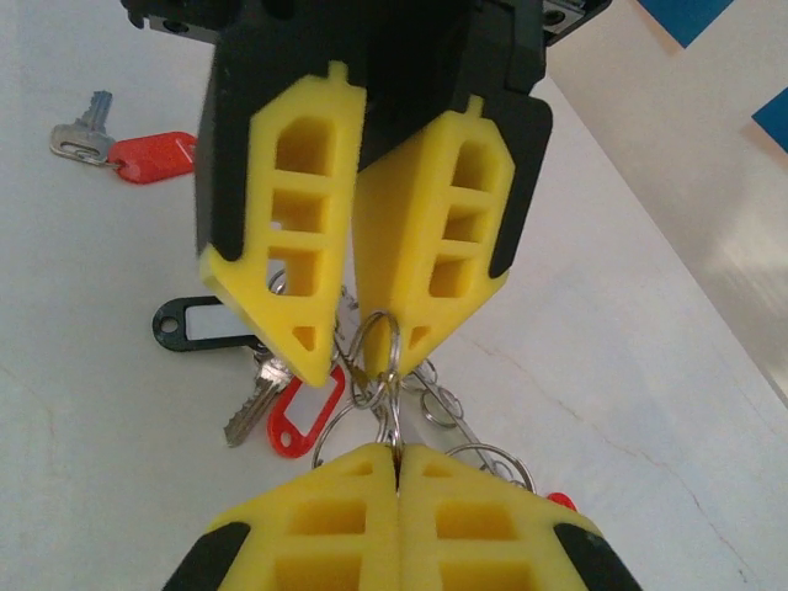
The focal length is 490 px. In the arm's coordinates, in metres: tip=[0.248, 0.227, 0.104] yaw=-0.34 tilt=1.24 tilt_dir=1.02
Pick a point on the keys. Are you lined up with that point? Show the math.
Keys: at (80, 136)
Spot straight below the gripper: (249, 559)
Offset right in the image: about -0.110 m
Offset up in the image: about 0.155 m
Image right, in the arm's axes = (cos(yaw), sin(yaw)) = (cos(-0.34), sin(-0.34)) = (0.943, -0.333)
Image up, in the arm's axes = (-sin(yaw), cos(yaw)) = (0.333, 0.943)
Move = offset right * image right + offset up * image up = -0.110 * (0.943, -0.333) + 0.155 * (0.333, 0.943) = (-0.052, 0.183) m
New position = tip + move = (0.248, 0.227) + (-0.052, 0.183) = (0.196, 0.410) m
Length of the move = sqrt((-0.052)^2 + 0.183^2) = 0.190 m
Lined up (within 0.02 m)? 0.190 >= 0.02, so no
